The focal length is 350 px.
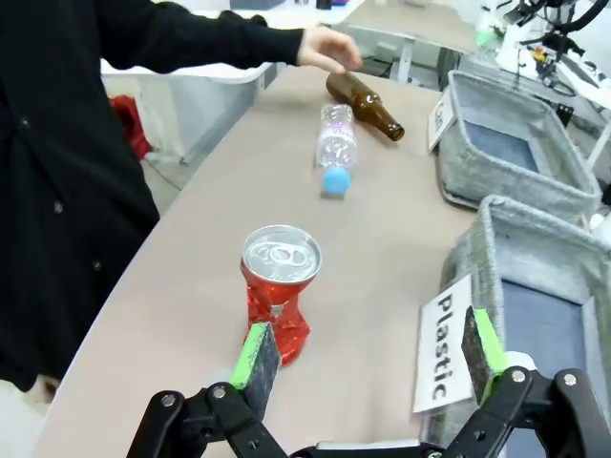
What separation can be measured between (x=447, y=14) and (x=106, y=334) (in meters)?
2.24

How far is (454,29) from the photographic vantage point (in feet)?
4.78

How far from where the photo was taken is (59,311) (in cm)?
31.7

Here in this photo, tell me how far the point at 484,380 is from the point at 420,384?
7.73 inches

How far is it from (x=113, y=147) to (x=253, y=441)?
39.8 centimetres

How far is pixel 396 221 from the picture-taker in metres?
0.41

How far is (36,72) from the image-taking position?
9.44 inches

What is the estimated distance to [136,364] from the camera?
0.917ft

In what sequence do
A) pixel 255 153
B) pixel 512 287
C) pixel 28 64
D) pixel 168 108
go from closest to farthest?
pixel 28 64 < pixel 512 287 < pixel 255 153 < pixel 168 108

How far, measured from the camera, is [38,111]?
25.4 centimetres

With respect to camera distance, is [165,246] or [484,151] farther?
[484,151]

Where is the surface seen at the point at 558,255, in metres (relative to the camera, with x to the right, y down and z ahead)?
(0.297, 0.025, 0.330)

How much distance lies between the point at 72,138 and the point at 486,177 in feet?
1.57

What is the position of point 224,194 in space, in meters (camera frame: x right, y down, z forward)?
(-0.102, -0.051, 0.429)

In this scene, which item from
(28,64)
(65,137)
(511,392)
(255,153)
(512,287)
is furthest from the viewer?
(255,153)

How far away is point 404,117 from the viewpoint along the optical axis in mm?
576

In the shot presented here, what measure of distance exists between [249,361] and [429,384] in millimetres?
210

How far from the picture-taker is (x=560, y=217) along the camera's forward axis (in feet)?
1.23

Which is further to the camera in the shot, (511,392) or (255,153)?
(255,153)

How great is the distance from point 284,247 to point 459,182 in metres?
0.29

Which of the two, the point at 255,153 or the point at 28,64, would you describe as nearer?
the point at 28,64

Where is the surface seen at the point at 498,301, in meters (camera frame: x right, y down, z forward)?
(0.140, 0.048, 0.220)

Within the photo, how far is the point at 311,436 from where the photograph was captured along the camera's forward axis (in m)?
0.25
